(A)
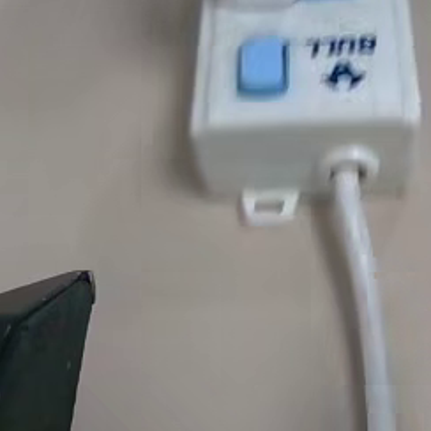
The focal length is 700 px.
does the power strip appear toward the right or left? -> Right
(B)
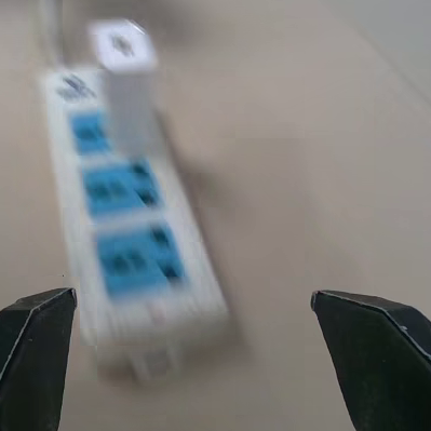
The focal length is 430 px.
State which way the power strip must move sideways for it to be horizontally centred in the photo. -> Right
